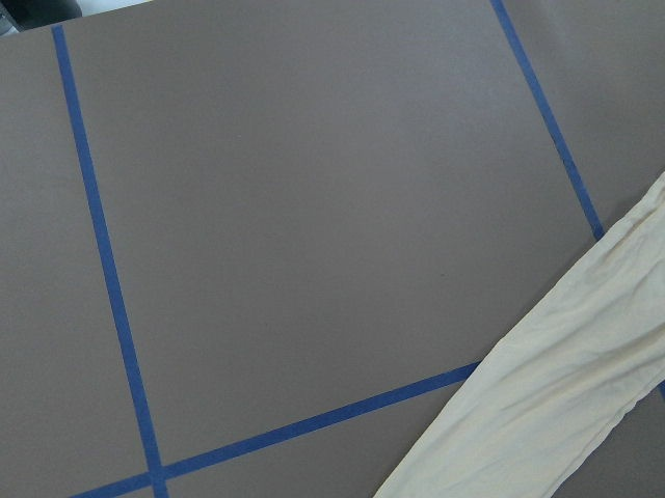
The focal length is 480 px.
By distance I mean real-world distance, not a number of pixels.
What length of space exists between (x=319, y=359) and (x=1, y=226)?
0.913ft

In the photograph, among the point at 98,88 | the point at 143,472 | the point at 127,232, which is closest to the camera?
the point at 143,472

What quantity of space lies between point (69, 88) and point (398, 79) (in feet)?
0.95

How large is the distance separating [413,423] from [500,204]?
7.76 inches

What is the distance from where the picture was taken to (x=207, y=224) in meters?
0.40

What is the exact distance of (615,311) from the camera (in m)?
0.40

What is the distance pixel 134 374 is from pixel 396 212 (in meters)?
0.25

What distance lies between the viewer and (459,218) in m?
0.41

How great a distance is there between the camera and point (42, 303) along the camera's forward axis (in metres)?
0.38

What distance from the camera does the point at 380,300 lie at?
39.4 centimetres

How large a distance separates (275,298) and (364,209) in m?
0.10

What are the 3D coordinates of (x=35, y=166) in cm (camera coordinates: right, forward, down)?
(-24.7, 40.1, -7.1)

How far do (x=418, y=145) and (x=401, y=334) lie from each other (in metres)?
0.17

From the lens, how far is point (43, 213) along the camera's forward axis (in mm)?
393

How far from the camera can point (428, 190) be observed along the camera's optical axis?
0.42m

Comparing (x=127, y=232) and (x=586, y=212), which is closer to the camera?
(x=127, y=232)

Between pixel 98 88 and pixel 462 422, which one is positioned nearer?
pixel 462 422

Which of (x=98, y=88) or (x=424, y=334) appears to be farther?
(x=98, y=88)

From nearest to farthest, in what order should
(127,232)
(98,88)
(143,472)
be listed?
1. (143,472)
2. (127,232)
3. (98,88)

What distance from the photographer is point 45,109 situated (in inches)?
16.23

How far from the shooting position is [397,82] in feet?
1.43

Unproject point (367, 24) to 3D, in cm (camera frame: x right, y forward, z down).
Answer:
(3.2, 44.8, -21.1)

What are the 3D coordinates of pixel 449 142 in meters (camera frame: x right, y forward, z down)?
(0.103, 0.427, -0.097)
